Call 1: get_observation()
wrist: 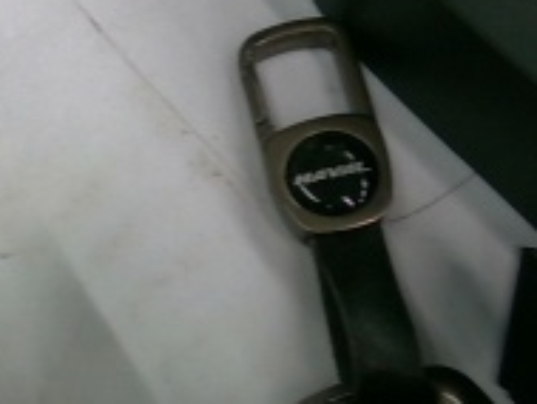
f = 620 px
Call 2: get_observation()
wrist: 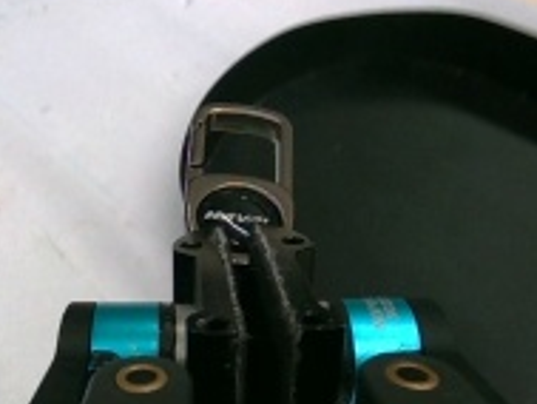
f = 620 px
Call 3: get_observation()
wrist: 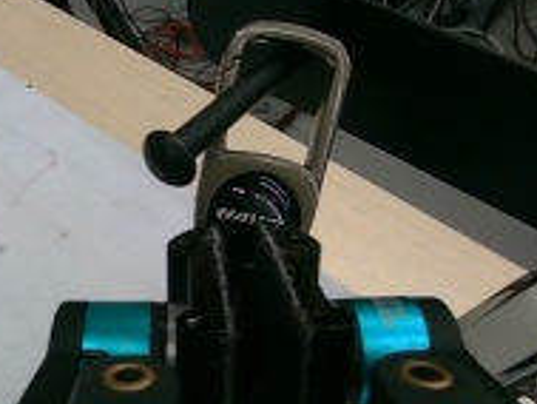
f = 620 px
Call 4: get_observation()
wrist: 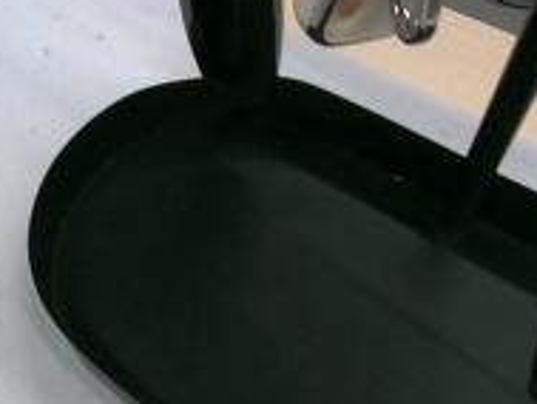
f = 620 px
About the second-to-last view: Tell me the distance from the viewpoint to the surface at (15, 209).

30.3 centimetres

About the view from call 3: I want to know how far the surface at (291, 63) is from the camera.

11.4 centimetres

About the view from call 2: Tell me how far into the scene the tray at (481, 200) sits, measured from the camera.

25.5 centimetres

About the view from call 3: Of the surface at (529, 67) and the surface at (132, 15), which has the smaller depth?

the surface at (529, 67)

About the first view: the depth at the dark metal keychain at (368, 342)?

9.6 centimetres

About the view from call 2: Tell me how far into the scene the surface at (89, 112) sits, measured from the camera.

30.5 centimetres

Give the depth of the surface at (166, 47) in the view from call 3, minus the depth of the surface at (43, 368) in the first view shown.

131.9 centimetres

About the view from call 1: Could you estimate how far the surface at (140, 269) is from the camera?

10.9 centimetres

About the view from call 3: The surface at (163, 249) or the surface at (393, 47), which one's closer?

the surface at (393, 47)

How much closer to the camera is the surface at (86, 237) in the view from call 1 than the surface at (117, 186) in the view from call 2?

16.5 centimetres

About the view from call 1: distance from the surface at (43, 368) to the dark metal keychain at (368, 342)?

5.5 centimetres

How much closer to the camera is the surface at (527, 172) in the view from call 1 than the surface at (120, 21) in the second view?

24.0 centimetres

